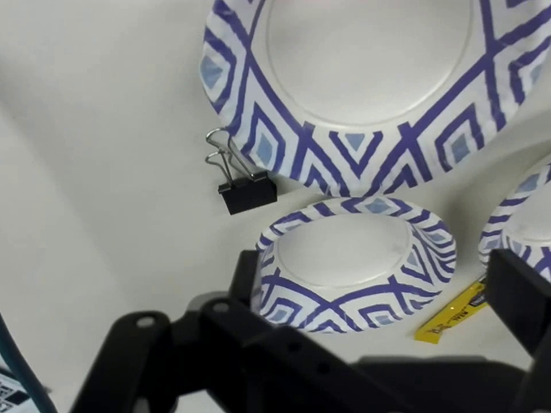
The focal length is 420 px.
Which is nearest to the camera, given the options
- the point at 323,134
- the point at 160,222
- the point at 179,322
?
the point at 179,322

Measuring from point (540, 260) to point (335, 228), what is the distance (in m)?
0.155

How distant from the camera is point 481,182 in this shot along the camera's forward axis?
0.276m

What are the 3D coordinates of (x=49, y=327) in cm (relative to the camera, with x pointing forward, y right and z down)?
(38.3, -19.9, 10.7)

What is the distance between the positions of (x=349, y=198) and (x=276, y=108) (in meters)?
0.065

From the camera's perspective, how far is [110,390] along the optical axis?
87 millimetres

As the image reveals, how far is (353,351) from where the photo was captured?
1.425 ft

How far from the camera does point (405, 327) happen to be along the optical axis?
0.405 m

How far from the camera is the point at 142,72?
0.218 m

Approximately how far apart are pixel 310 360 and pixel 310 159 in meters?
0.152

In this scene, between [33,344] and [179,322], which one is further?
[33,344]

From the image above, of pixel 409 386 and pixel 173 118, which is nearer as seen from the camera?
pixel 409 386

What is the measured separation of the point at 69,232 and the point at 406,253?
0.242 meters

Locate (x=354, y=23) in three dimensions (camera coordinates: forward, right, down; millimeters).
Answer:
(201, 38, -88)

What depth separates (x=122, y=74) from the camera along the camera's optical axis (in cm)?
21.8

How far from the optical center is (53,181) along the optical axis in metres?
0.266

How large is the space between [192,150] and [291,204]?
0.075 m

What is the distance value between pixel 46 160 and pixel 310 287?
0.675ft

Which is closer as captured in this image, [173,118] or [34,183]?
[173,118]

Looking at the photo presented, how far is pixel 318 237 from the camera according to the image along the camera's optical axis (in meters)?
0.308

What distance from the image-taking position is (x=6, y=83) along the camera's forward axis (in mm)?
222

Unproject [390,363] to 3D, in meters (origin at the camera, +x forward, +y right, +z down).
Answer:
(0.094, 0.026, 0.036)

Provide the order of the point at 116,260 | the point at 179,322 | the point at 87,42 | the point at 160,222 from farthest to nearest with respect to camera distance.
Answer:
the point at 116,260 > the point at 160,222 > the point at 87,42 > the point at 179,322
